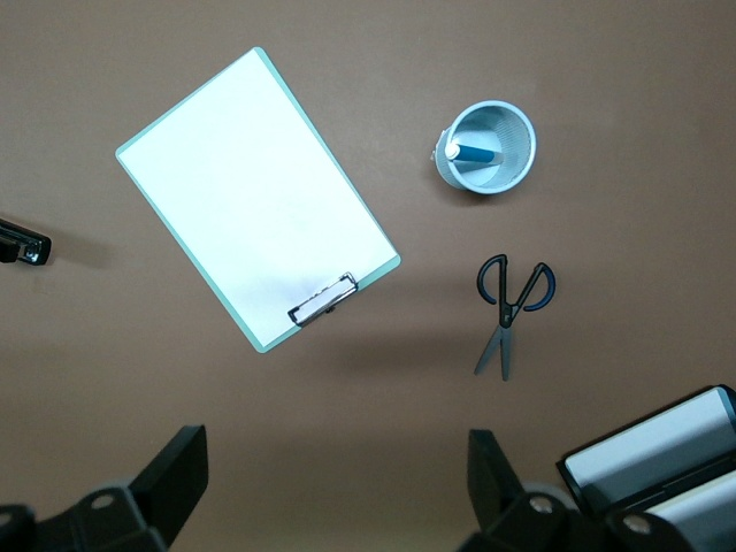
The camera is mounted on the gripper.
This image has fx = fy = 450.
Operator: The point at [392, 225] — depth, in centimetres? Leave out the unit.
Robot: 55.0
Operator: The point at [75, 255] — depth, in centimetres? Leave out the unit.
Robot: 56.1
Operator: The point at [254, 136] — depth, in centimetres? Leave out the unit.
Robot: 53.3
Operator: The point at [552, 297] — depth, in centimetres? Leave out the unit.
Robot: 56.1
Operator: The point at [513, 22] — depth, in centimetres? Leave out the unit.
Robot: 51.0
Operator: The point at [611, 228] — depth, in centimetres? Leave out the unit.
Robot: 54.6
